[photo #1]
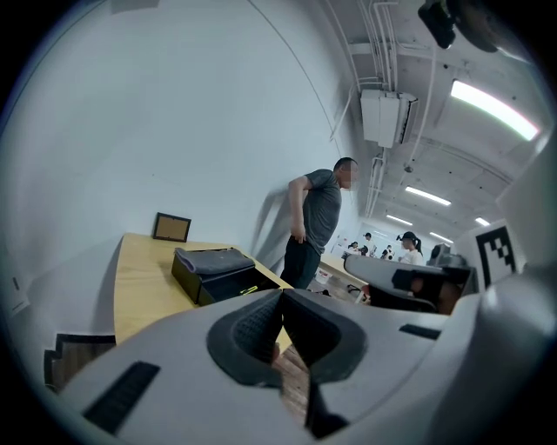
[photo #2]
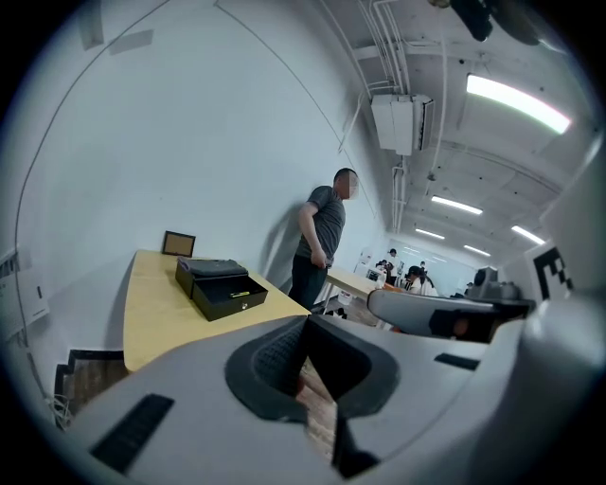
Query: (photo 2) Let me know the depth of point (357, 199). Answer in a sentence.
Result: That's 2.149 m.
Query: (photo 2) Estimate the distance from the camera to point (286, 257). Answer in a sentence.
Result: Point (286, 257) sits about 1.259 m away.
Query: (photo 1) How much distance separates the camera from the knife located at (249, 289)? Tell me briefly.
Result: Roughly 0.428 m.
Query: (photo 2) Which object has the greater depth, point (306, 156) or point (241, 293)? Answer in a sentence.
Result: Point (306, 156) is deeper.
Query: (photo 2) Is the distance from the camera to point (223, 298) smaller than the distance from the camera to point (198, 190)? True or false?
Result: True.
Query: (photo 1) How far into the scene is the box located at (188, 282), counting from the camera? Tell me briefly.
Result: 0.277 m, roughly.
